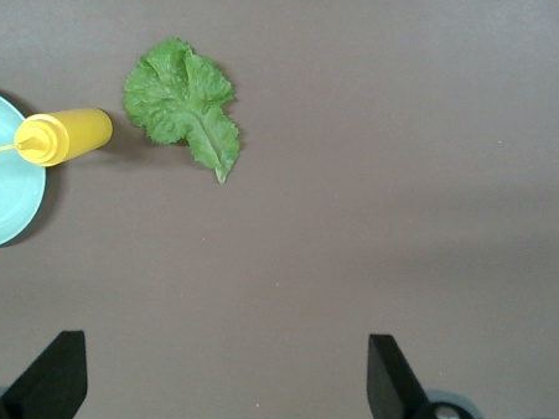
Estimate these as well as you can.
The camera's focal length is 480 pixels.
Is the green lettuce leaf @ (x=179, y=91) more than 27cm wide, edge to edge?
no

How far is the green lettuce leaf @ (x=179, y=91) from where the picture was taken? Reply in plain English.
Looks like 54.7cm.

